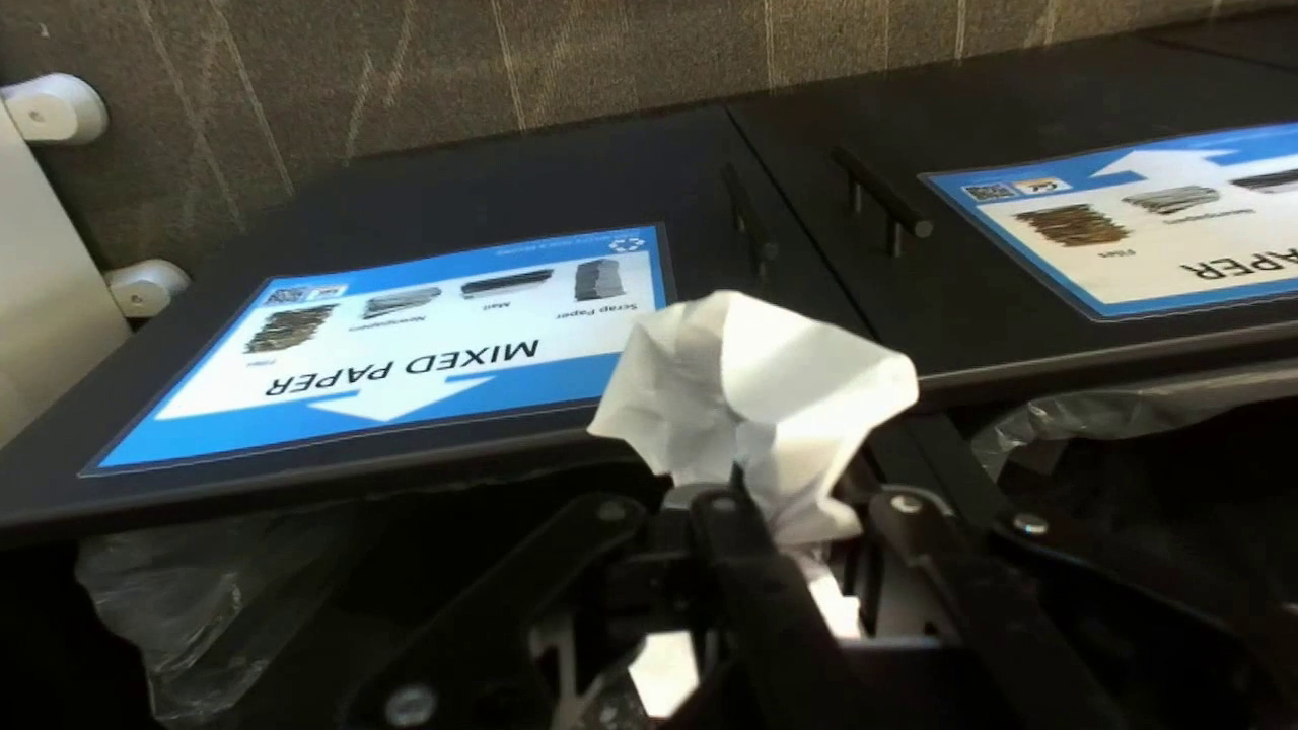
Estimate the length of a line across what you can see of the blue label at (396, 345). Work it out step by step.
Physical size ≈ 27.9 cm
Edges: (179, 378), (665, 306)
Size in the image = √((665 − 179)² + (378 − 306)²) = 491 px
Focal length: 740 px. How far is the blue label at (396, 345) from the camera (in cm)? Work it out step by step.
Distance = focal length × physical size / size in the image = 740 × 27.9 / 491 = 42.0 cm
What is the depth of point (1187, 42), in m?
0.799
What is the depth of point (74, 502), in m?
0.335
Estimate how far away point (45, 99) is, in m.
0.840
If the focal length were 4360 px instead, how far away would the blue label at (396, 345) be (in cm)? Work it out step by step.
Distance = focal length × physical size / size in the image = 4360 × 27.9 / 491 = 247.7 cm
